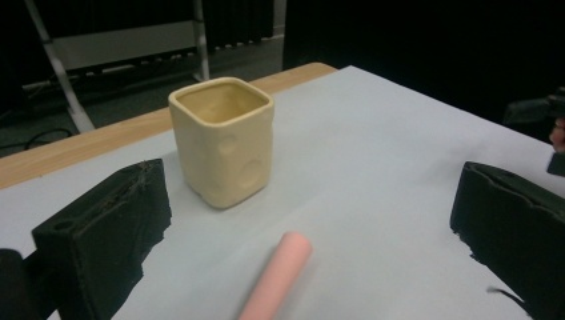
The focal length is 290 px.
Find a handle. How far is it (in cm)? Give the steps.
Pixel: (277, 276)
Opposite edges: (262, 272), (289, 287)
Apparent span = √((289 − 262)² + (287 − 272)²) = 31 px
True span ≈ 2.4 cm
Depth = focal length × true span ÷ apparent span = 290 × 2.4 ÷ 31 = 22.5 cm
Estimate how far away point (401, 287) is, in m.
0.258
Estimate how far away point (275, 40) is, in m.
2.812
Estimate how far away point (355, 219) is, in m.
0.314
